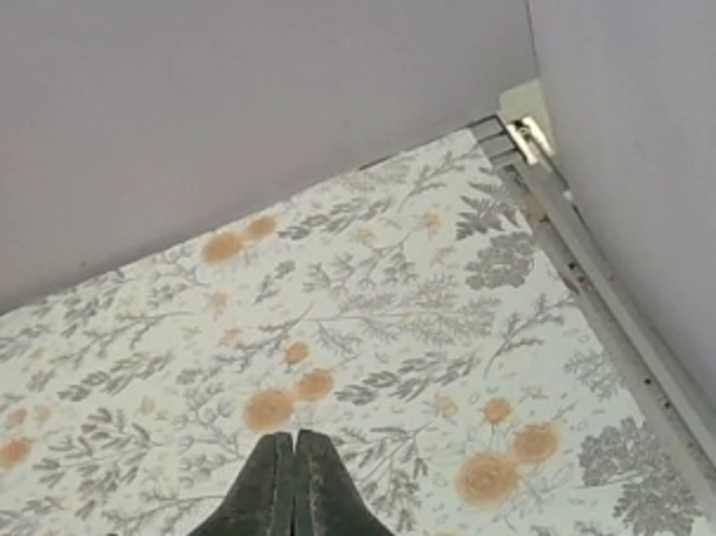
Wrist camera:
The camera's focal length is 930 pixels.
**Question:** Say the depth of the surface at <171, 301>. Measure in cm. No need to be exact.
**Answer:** 82 cm

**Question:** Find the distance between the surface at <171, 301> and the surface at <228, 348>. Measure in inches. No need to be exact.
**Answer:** 4 in

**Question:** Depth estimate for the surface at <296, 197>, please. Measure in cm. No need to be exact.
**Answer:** 87 cm

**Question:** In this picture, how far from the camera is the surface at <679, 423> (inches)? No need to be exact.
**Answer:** 24 in

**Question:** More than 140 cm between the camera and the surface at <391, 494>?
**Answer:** no

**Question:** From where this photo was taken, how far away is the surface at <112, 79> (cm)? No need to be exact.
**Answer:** 76 cm

